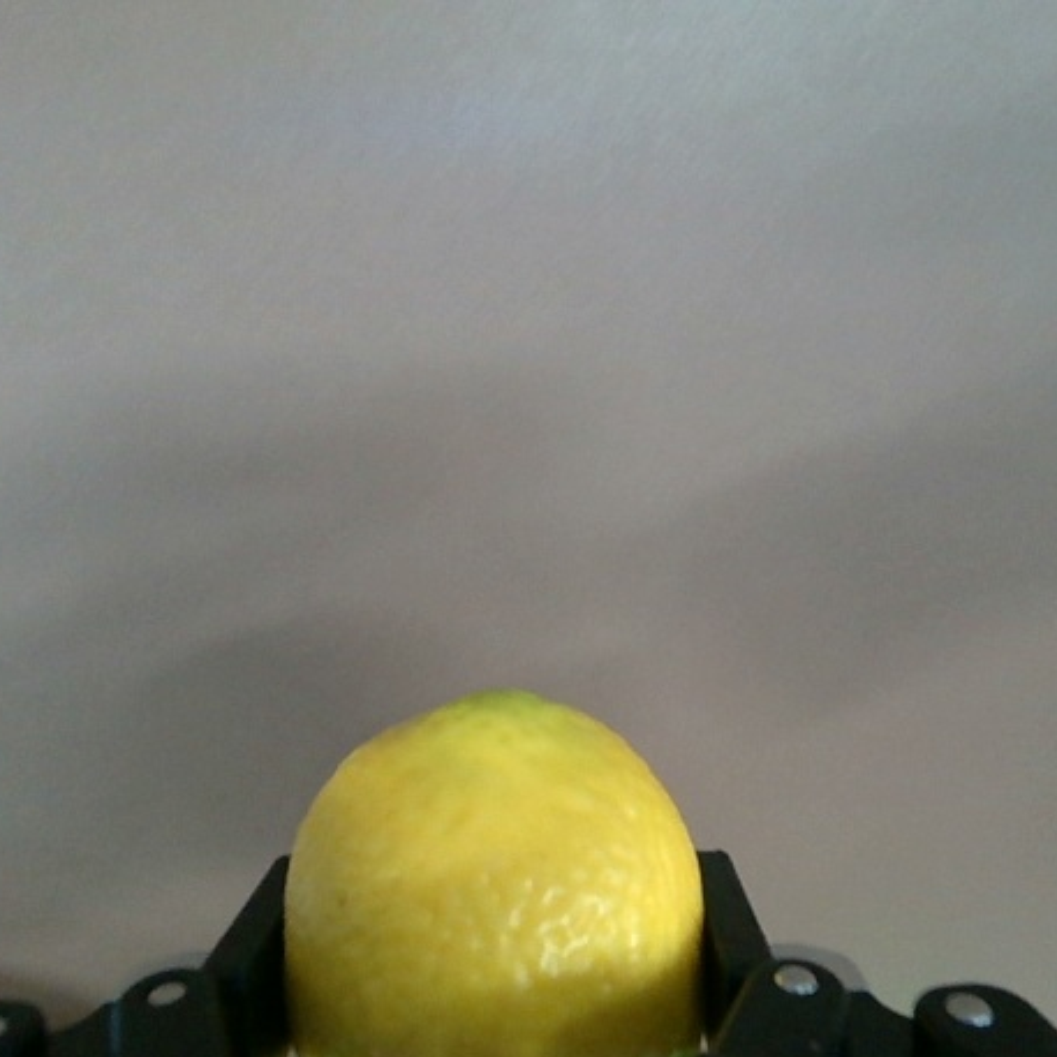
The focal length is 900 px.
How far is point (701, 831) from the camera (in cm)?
29.5
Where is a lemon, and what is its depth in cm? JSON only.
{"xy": [493, 889], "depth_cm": 11.9}
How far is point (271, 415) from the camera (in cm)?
23.8
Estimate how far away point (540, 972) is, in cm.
11.5
